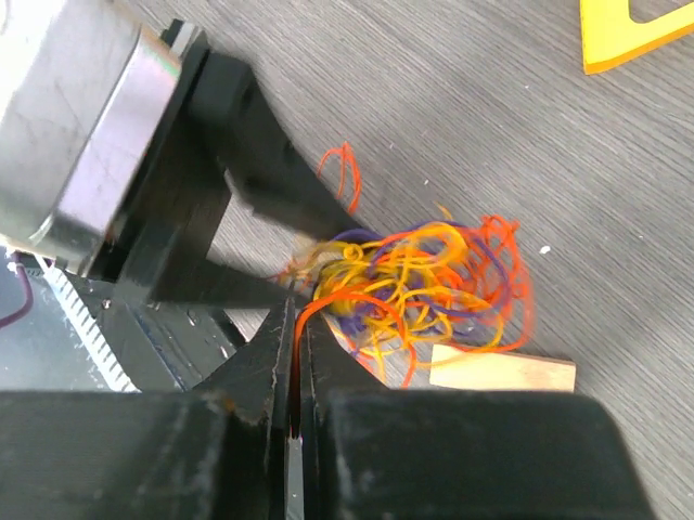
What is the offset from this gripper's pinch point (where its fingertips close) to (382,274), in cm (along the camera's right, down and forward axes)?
(3.0, -1.1, 4.7)

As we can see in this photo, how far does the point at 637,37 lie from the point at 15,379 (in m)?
0.577

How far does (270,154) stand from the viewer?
0.152m

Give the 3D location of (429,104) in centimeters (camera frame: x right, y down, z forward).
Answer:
(5.2, -9.9, 30.4)

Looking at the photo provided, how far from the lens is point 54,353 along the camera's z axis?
16.85 inches

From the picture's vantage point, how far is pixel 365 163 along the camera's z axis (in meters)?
0.319

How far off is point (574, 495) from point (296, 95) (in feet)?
1.121

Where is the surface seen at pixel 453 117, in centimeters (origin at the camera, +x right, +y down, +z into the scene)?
(6.6, -8.9, 29.8)

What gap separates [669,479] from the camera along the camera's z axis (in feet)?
0.821

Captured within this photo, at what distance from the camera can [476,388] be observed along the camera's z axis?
28.5 centimetres

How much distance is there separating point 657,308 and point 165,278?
248 mm

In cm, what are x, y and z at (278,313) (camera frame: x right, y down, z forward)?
(-2.0, 1.5, 13.0)

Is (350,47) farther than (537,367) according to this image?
Yes

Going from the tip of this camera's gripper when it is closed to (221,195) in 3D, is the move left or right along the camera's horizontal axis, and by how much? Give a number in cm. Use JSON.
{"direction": "left", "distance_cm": 3.4}

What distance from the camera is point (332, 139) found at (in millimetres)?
329

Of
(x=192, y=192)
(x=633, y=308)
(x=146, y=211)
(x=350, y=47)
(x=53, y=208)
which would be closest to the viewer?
(x=53, y=208)

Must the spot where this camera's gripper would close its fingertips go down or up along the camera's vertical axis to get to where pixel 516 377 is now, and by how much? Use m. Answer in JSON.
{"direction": "down", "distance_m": 0.047}

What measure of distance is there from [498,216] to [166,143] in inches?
8.45

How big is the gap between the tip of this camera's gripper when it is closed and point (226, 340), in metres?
0.226

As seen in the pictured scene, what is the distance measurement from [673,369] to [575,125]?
139 mm

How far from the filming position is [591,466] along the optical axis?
1.30 inches

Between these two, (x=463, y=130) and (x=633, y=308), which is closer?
(x=633, y=308)

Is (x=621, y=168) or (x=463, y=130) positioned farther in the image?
(x=463, y=130)

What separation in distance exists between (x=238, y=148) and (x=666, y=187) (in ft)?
0.751

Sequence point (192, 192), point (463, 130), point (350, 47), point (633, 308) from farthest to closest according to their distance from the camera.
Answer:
point (350, 47)
point (463, 130)
point (633, 308)
point (192, 192)

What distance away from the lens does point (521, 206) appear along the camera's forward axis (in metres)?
0.282

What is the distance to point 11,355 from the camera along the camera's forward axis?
1.486ft
